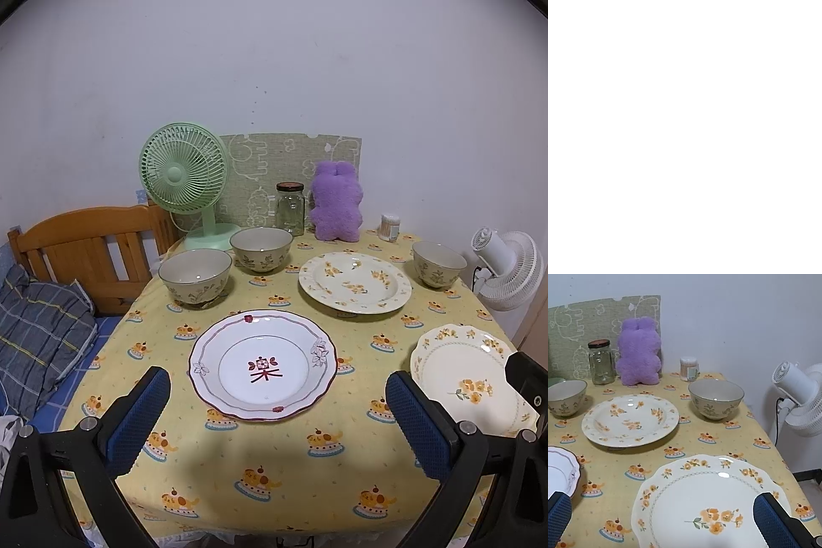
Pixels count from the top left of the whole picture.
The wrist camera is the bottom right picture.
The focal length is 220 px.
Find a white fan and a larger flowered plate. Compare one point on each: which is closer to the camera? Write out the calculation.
White fan: pixel (811, 397), depth ~ 60.3 cm
Larger flowered plate: pixel (630, 420), depth ~ 49.0 cm
Compare the depths: 49.0 < 60.3
Closer to the camera: larger flowered plate
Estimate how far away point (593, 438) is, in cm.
39.4
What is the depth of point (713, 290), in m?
0.601
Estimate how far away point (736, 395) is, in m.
0.478
